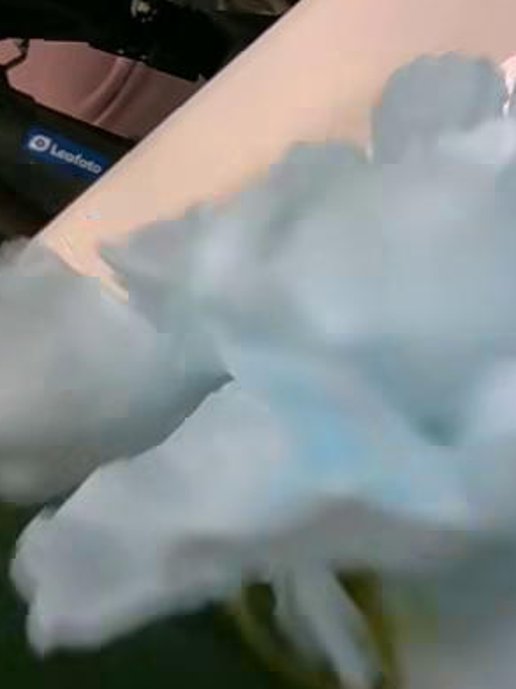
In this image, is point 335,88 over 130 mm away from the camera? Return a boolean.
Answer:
True
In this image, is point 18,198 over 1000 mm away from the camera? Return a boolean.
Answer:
False
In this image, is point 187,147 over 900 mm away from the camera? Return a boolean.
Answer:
False
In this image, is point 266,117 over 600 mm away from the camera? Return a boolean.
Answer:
False
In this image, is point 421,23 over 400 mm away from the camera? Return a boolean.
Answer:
False
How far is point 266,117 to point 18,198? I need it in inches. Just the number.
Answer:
14.3
